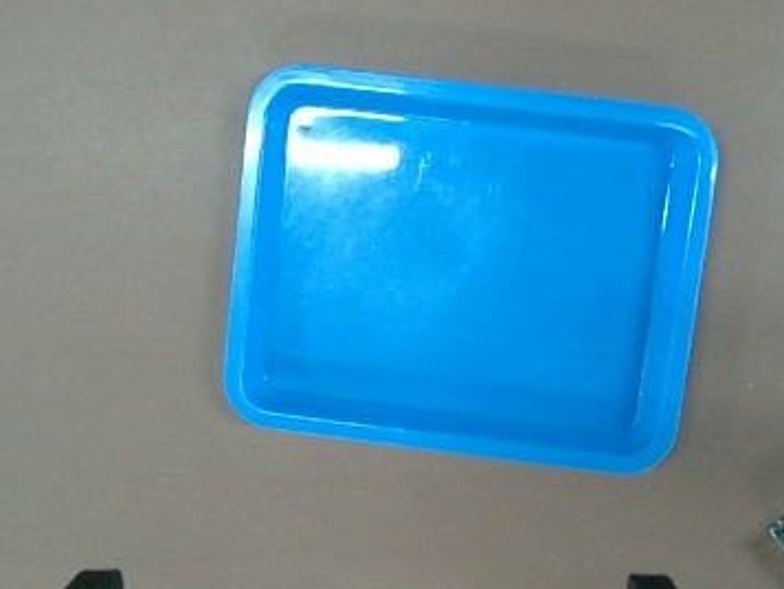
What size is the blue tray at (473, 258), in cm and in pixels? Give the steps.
Physical size ≈ 33.3 cm
Opposite edges: (237, 239), (697, 296)
Size in pixels = √((697 - 237)² + (296 - 239)²) = 464 px
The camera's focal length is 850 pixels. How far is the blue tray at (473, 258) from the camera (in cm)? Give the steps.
Distance = focal length × physical size / size in pixels = 850 × 33.3 / 464 = 61.0 cm
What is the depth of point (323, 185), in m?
0.637
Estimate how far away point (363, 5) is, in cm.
62.2
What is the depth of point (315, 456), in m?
0.661
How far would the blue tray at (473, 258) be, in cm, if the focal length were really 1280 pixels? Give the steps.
Distance = focal length × physical size / size in pixels = 1280 × 33.3 / 464 = 91.9 cm
